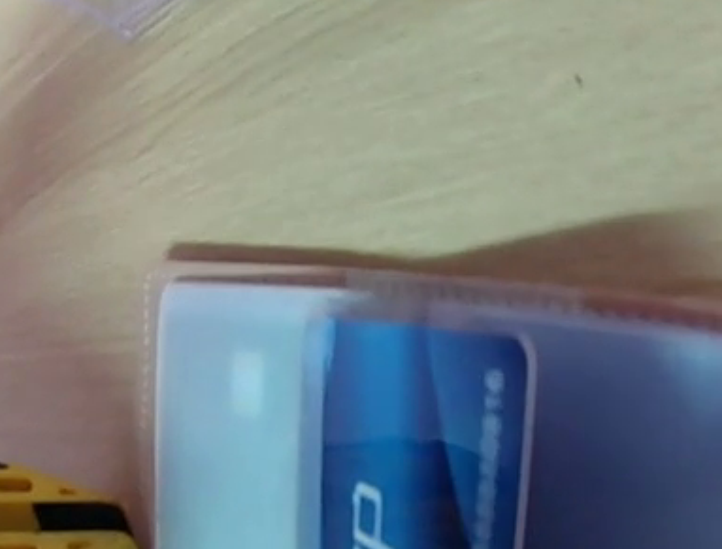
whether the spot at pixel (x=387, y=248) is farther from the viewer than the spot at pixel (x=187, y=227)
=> no
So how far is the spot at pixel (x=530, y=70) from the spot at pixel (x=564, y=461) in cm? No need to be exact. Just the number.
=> 5
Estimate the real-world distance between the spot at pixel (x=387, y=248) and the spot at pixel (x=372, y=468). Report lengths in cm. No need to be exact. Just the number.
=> 4
